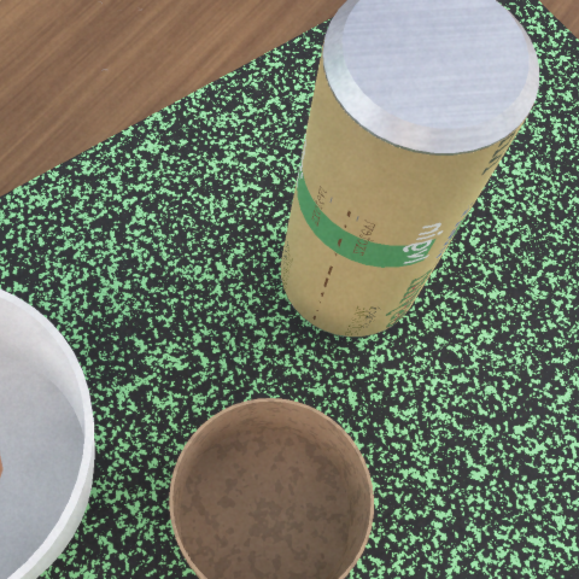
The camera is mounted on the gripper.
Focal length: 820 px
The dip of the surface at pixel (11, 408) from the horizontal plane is 0°.
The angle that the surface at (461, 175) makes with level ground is 90°.
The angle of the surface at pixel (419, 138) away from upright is 45°.
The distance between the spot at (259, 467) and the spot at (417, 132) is 14.3 cm.
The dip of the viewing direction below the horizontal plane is 66°.
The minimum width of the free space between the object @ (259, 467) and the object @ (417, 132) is 3.8 cm.
